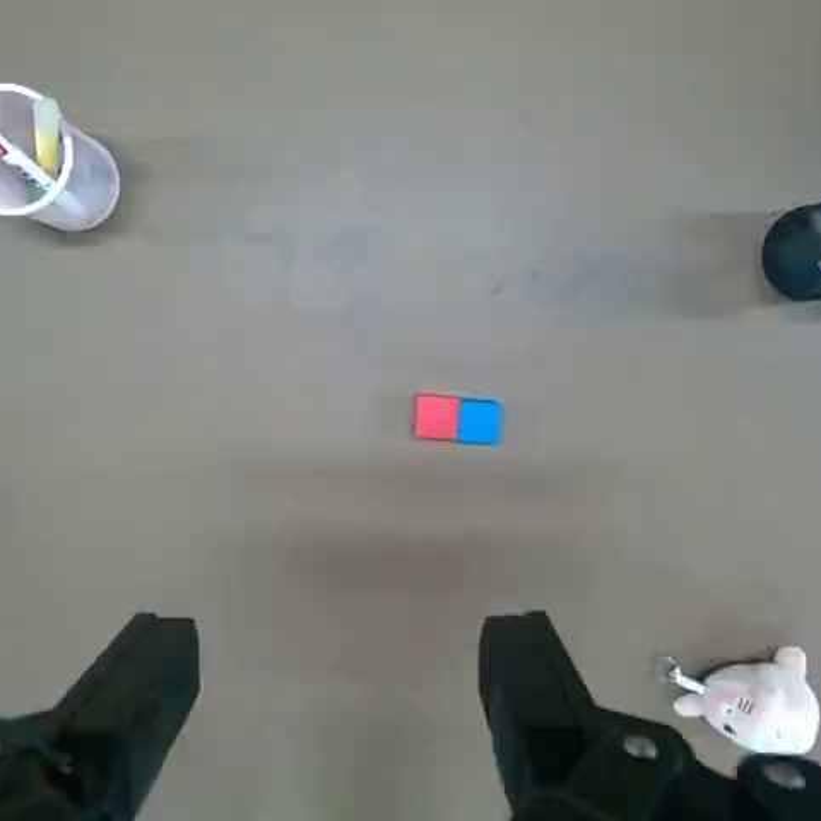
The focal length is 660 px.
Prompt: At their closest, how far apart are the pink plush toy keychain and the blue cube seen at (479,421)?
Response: 27.0 centimeters

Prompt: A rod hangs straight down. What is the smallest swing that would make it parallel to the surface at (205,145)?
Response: 90°

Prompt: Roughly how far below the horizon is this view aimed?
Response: 83°

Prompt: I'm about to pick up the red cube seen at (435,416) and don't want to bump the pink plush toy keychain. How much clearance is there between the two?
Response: 29.5 centimeters

